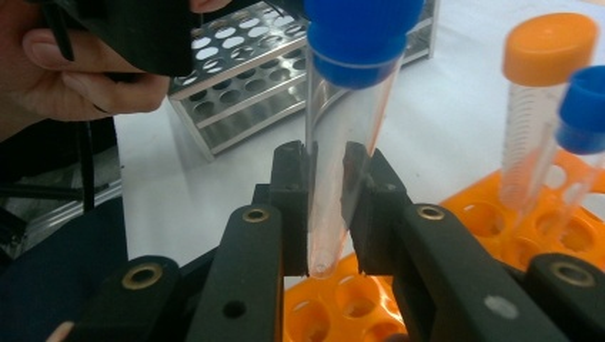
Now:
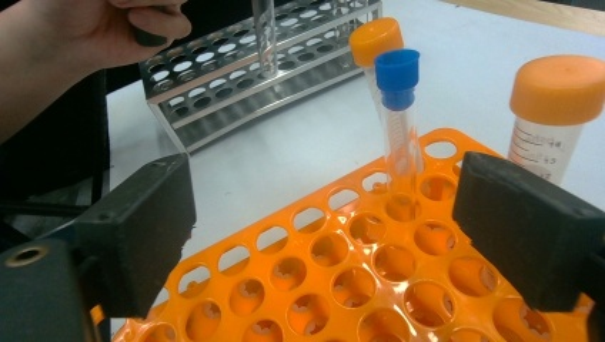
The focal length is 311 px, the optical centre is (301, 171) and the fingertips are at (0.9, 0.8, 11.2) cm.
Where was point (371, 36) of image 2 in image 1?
[554, 44]
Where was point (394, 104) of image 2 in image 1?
[578, 144]
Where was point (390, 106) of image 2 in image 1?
[569, 144]
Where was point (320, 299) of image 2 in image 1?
out of view
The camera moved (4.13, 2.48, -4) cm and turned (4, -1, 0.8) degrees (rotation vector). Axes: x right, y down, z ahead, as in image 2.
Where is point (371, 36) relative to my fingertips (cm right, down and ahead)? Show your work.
In image 1: (554, 44)
Lens distortion: small
Without the rotation = (554, 44) rotated by (-4, 1, -0.8) degrees = (555, 64)
Parallax in x = 555 - 371 = 184 px
Pixels from centre = 555 - 301 = 254 px
Depth = (focal length · move right - pixels from centre · move ahead) / parallax = (311 · 4.13 - 254 · (-4)) / 184 = (1284.43 - (-1016)) / 184 = 2300.43 / 184 = 12.5 cm
Right of the camera = (x - centre x) · depth / focal length = (371 - 301) · 12.5 / 311 = 2.8 cm
Down from the camera = (y - centre y) · depth / focal length = (36 - 171) · 12.5 / 311 = -5.4 cm
Offset = (right, down, depth) - fingertips = (2.8, -5.4, 12.5) - (0.9, 0.8, 11.2) = (1.9, -6.2, 1.3) cm
If I closed now, would that point be between the fingertips? no
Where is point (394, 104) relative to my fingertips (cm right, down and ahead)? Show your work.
In image 1: (578, 144)
Lens distortion: small
Without the rotation = (578, 144) rotated by (-4, 1, -0.8) degrees = (586, 162)
Parallax in x = 586 - 394 = 192 px
Pixels from centre = 586 - 301 = 285 px
Depth = (focal length · move right - pixels from centre · move ahead) / parallax = (311 · 4.13 - 285 · (-4)) / 192 = (1284.43 - (-1140)) / 192 = 2424.43 / 192 = 12.6 cm
Right of the camera = (x - centre x) · depth / focal length = (394 - 301) · 12.6 / 311 = 3.8 cm
Down from the camera = (y - centre y) · depth / focal length = (104 - 171) · 12.6 / 311 = -2.7 cm
Offset = (right, down, depth) - fingertips = (3.8, -2.7, 12.6) - (0.9, 0.8, 11.2) = (2.9, -3.5, 1.4) cm
If I closed now, would that point be between the fingertips? no
